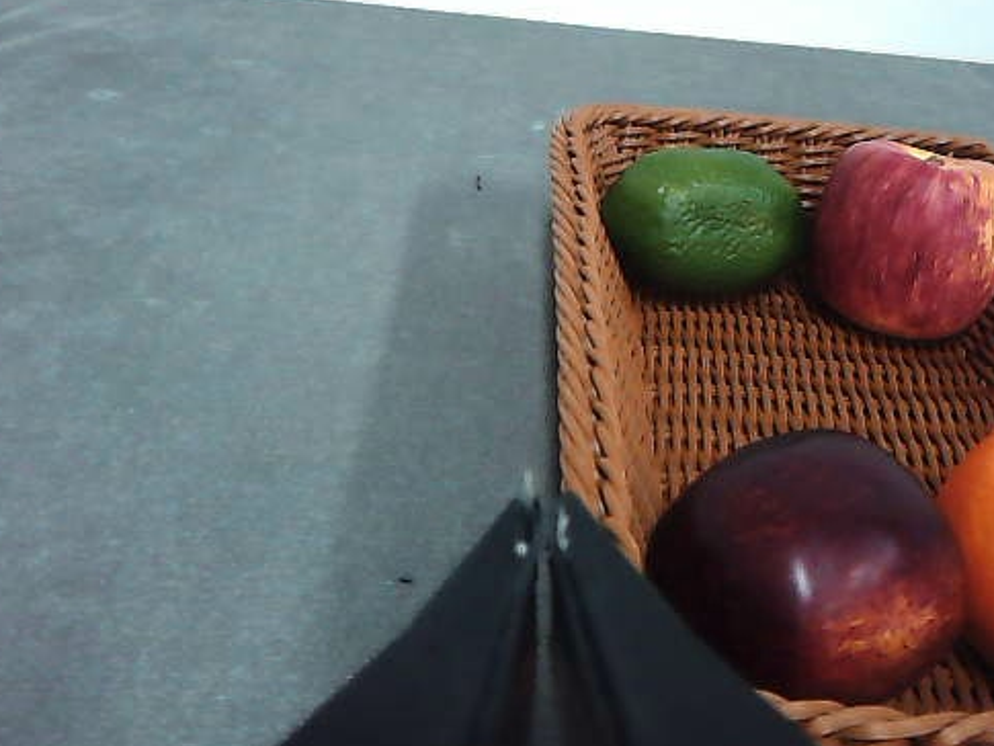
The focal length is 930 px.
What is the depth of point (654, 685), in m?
0.081
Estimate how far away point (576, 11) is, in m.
0.706
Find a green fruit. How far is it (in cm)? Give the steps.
Location: (701, 220)
Edges: (701, 148), (701, 294)
Apparent span = 294 - 148 = 146 px
Actual span ≈ 5.6 cm
Depth = focal length × actual span / apparent span = 930 × 5.6 / 146 = 35.7 cm
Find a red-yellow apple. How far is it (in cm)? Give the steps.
Location: (917, 228)
Edges: (892, 335), (932, 155)
Apparent span = √((932 - 892)² + (335 - 155)²) = 184 px
Actual span ≈ 6.6 cm
Depth = focal length × actual span / apparent span = 930 × 6.6 / 184 = 33.4 cm
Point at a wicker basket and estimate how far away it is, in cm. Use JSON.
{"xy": [671, 384], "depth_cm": 32.8}
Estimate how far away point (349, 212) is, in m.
0.432
